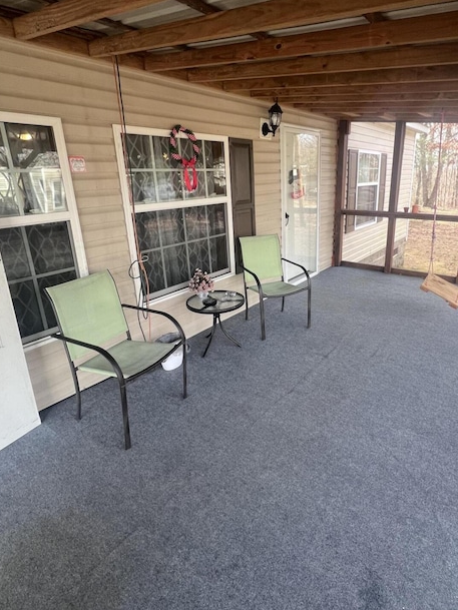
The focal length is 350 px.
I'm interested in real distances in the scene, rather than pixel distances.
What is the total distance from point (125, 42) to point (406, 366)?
10.9 ft

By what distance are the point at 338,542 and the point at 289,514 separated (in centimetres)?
27

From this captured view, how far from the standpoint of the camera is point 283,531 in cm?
182

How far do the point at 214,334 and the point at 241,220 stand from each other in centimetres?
133

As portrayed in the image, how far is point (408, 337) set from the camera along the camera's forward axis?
364 cm

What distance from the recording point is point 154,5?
1888mm

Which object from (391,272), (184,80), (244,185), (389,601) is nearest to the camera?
(389,601)

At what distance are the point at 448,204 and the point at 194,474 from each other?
501cm

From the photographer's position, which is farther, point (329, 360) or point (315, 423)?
point (329, 360)

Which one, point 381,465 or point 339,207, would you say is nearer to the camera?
point 381,465

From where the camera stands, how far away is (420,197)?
5.36 metres

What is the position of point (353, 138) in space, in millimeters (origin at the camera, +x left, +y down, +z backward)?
(-2103, -2814, -5572)

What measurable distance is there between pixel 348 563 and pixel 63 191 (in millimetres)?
2789

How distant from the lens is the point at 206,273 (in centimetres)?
379

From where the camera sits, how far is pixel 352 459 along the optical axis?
7.20ft

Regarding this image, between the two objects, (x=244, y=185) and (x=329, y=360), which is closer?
(x=329, y=360)

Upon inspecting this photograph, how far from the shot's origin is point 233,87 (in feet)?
11.0

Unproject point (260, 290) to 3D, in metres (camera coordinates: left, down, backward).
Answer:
(-0.34, -0.16, -3.62)

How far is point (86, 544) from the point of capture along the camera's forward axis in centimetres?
187

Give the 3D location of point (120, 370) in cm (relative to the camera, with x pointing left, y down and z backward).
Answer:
(65, 39, -232)

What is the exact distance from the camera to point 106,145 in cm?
277

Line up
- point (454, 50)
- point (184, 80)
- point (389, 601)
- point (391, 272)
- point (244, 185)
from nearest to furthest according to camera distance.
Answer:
point (389, 601), point (454, 50), point (184, 80), point (244, 185), point (391, 272)

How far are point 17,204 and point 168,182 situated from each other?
1258 mm
